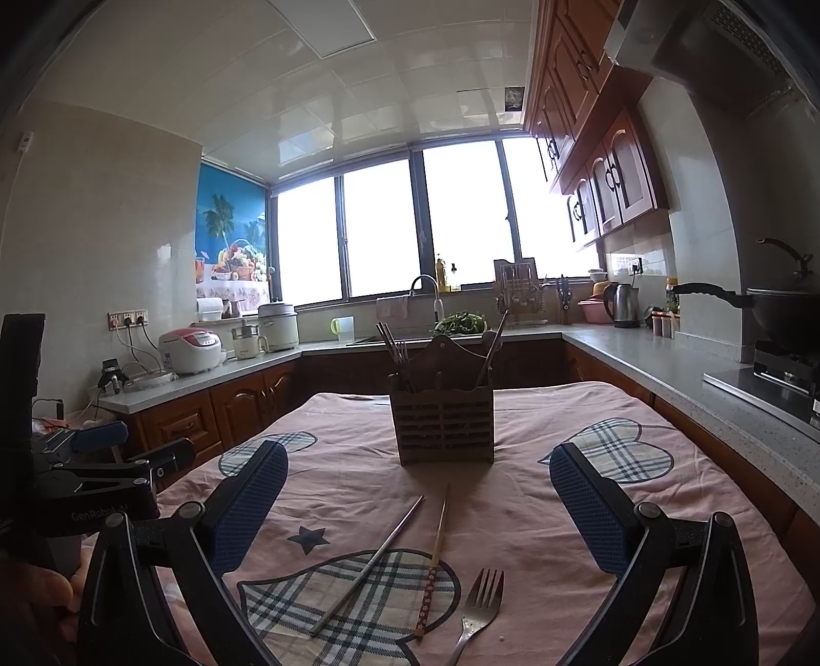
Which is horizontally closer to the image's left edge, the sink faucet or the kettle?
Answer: The sink faucet.
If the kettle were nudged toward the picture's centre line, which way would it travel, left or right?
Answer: Left.
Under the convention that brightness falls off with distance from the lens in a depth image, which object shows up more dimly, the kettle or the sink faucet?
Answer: The sink faucet.
